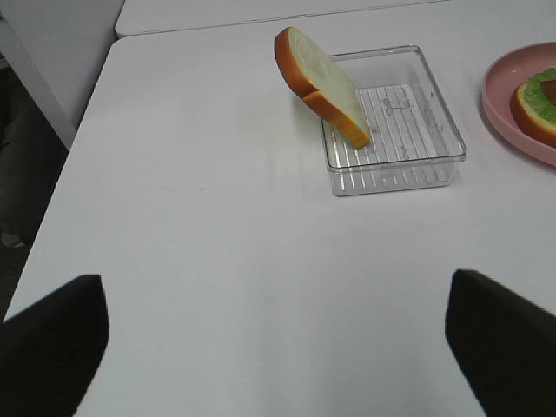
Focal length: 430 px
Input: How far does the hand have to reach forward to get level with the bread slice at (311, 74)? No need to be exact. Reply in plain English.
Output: Measured along the approach axis, the fingertips are short of the bread slice at (311, 74) by 34 centimetres.
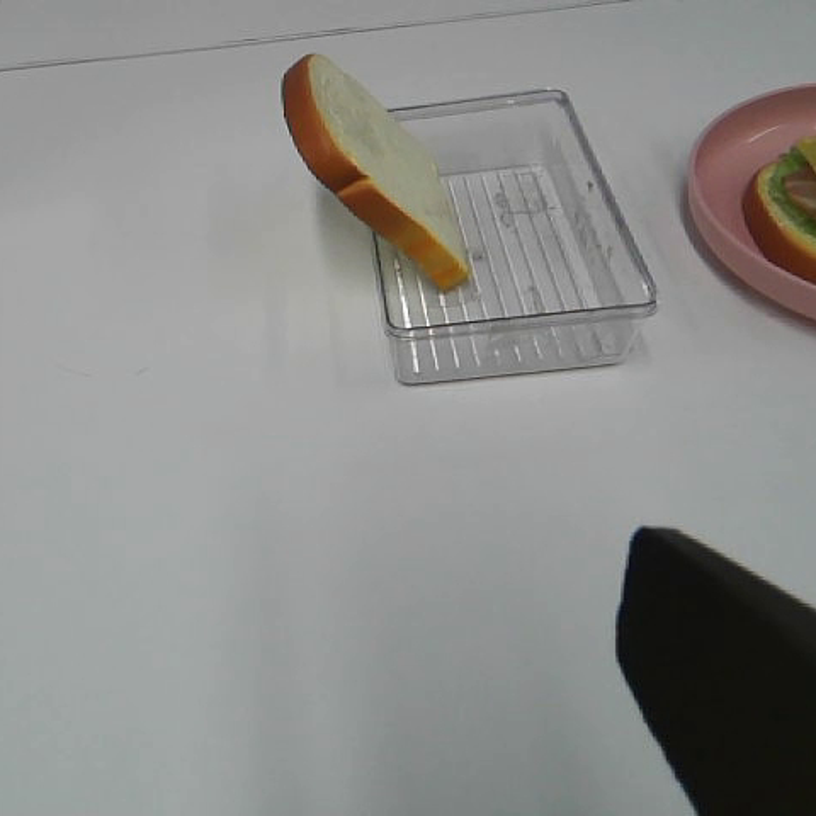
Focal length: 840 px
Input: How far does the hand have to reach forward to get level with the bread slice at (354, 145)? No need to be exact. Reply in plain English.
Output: Measured along the approach axis, the fingertips are short of the bread slice at (354, 145) by 34 centimetres.
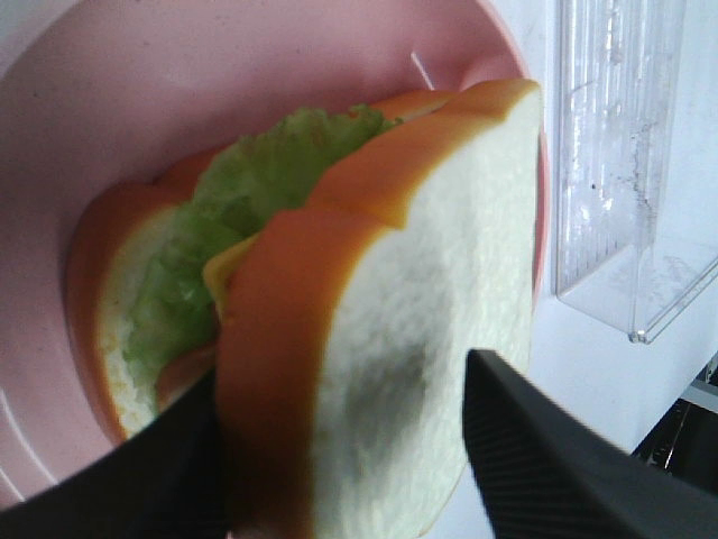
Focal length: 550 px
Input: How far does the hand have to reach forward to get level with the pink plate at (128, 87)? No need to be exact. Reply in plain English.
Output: Measured along the approach axis, the fingertips are short of the pink plate at (128, 87) by 3 centimetres.
